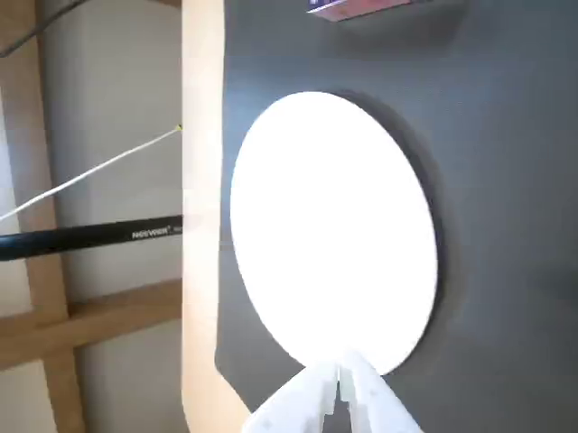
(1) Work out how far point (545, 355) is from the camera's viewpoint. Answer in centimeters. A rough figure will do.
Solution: about 14 cm
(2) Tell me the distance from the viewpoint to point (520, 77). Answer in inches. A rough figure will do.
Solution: about 5 in
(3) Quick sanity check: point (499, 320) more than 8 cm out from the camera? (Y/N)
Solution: Y
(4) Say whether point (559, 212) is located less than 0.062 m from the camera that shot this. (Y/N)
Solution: N
